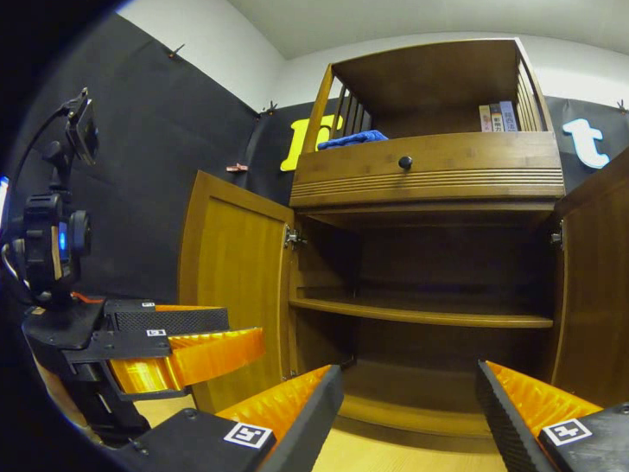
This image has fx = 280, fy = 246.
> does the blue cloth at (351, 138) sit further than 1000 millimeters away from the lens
No.
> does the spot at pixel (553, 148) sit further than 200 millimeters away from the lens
Yes.
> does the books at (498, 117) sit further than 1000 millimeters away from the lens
No.
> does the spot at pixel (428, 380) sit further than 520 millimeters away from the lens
Yes.
